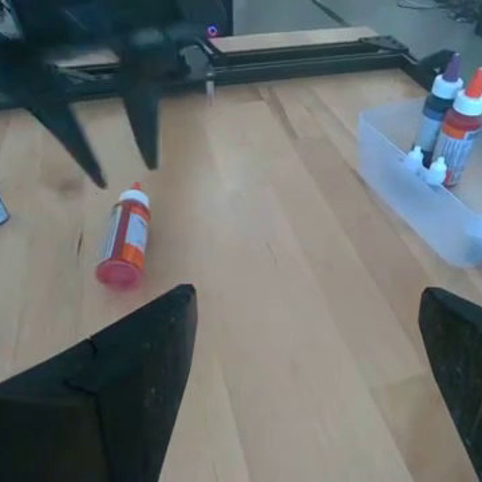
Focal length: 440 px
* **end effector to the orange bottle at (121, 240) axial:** 9.1 inches
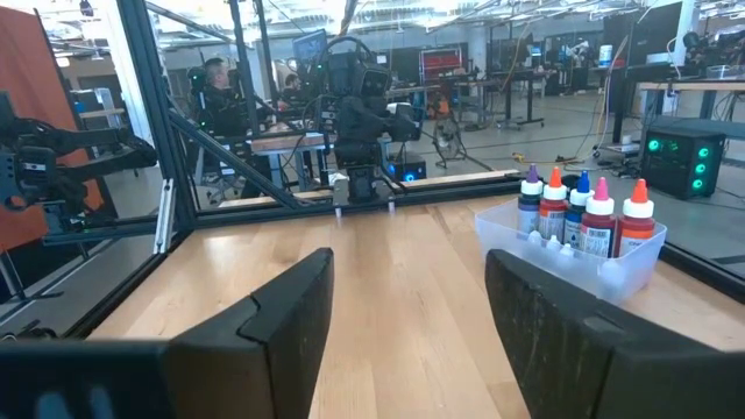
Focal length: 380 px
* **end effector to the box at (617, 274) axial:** 9.2 inches
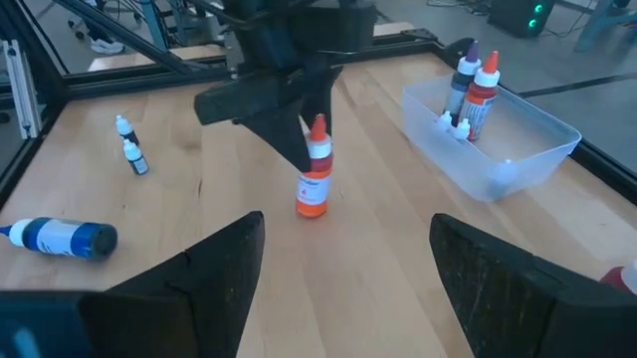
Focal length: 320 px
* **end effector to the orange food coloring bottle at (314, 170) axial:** 8.3 inches
